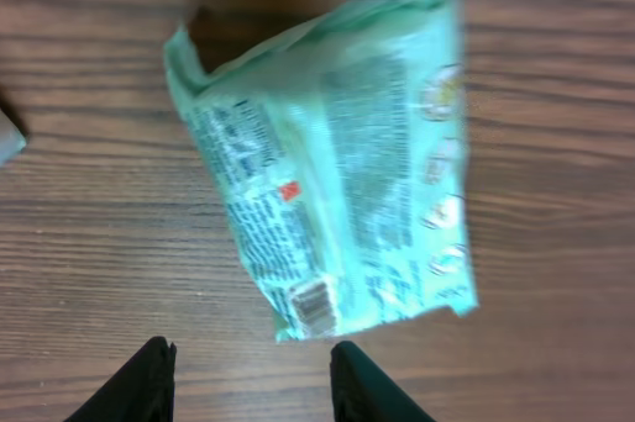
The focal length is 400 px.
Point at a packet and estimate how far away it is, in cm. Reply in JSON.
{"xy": [323, 120], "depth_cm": 9.8}
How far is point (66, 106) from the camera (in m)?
0.125
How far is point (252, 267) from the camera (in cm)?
12.5
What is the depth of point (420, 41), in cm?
9.0
